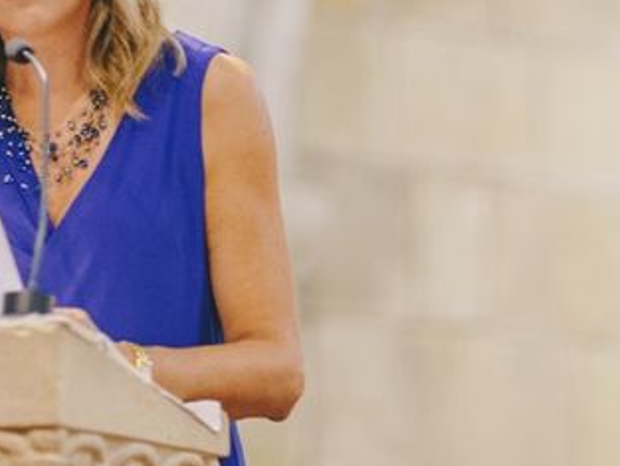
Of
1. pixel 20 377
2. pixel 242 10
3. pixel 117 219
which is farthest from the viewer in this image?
pixel 242 10

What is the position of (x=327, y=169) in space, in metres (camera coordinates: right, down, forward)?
(0.04, -0.13, 12.18)

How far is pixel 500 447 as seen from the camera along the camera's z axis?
1247cm

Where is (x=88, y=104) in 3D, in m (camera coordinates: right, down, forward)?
(-0.18, -0.11, 4.92)

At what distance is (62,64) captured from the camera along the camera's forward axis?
194 inches

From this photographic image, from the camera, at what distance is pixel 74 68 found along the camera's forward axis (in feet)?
16.2

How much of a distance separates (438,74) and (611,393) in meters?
0.80

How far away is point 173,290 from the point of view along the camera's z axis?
4.80 metres

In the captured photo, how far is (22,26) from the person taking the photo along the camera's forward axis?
15.8 feet

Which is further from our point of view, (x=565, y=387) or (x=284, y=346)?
(x=565, y=387)

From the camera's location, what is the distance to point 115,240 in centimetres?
477

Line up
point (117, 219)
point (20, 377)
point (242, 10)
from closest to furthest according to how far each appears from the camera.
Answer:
point (20, 377)
point (117, 219)
point (242, 10)

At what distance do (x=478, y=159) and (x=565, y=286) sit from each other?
0.36 metres

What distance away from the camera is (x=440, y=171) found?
41.0 feet

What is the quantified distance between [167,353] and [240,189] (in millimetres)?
303

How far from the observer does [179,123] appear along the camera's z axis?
4.89 m

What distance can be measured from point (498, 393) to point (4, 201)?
7.67 metres

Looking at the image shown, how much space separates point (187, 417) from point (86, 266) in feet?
1.34

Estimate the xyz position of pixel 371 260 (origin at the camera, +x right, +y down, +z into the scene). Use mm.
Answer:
(127, 57, 12263)

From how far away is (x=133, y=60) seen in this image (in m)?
4.88

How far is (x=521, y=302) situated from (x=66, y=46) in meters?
7.74

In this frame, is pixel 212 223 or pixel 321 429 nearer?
pixel 212 223

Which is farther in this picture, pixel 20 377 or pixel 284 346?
pixel 284 346
